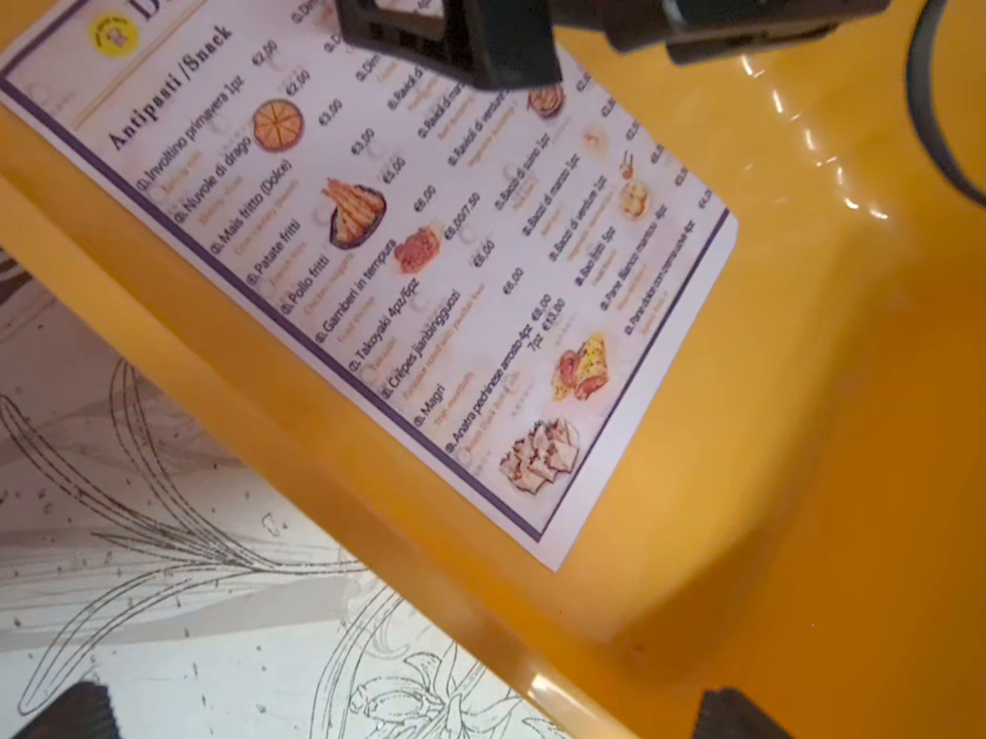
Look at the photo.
[request] Is the Dim Sum Inn menu found to the left or right of the yellow tray located at <825, 554> in this wrist-cam image?
1) left
2) right
[reply] 1
[request] If the robot picked up the Dim Sum Inn menu and carried it over to the yellow tray located at <825, 554>, would it move up or down in the image?
1) down
2) up
[reply] 1
[request] Determine whether a 25 cm forward translation of the gripper leaves the fingertips short of the point level with the Dim Sum Inn menu.
1) No
2) Yes
[reply] 1
